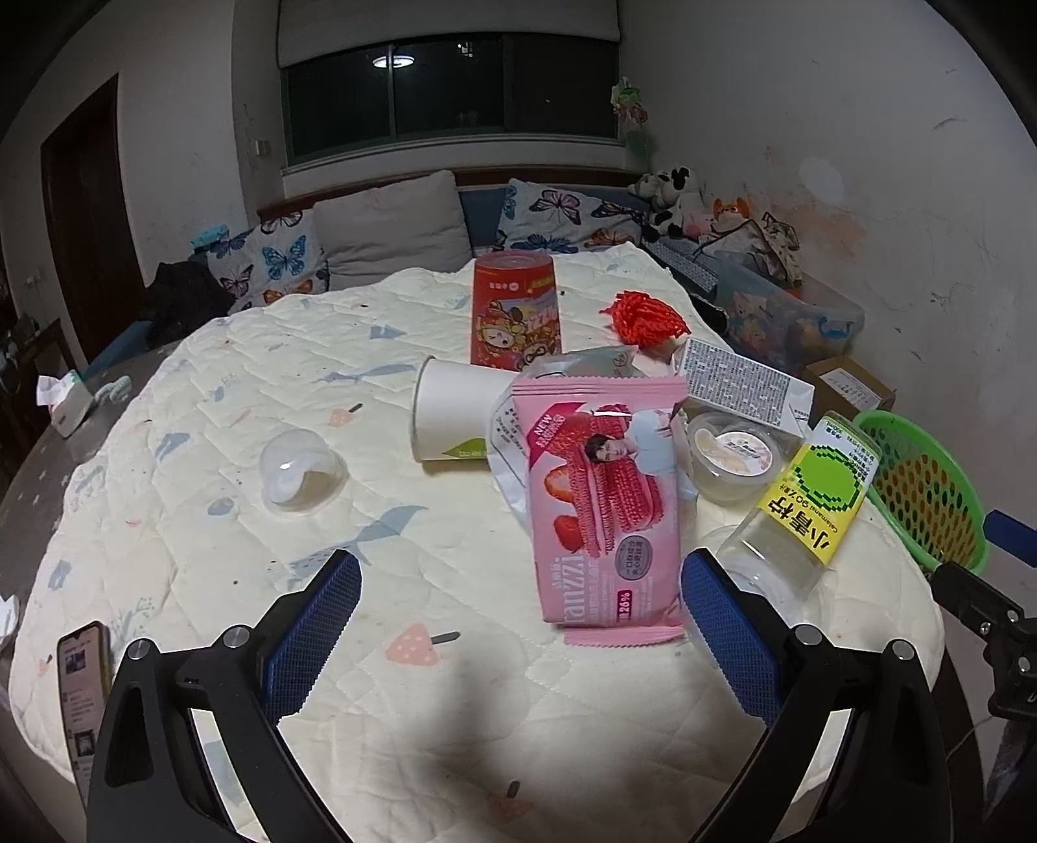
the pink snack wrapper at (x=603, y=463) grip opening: 6.4 cm.
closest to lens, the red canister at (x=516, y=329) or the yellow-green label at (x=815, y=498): The yellow-green label.
